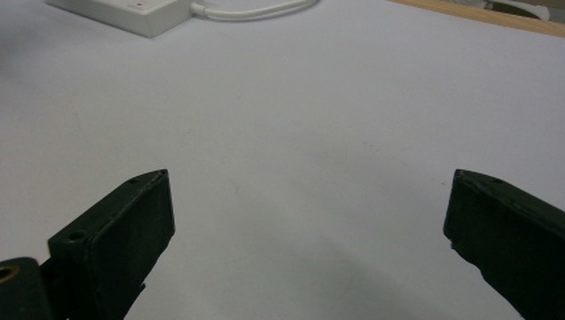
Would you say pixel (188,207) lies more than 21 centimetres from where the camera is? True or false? False
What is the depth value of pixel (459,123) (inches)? 8
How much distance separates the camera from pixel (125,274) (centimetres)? 7
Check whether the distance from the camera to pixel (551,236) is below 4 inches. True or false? True
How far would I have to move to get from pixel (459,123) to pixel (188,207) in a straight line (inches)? 7
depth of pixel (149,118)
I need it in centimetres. 22
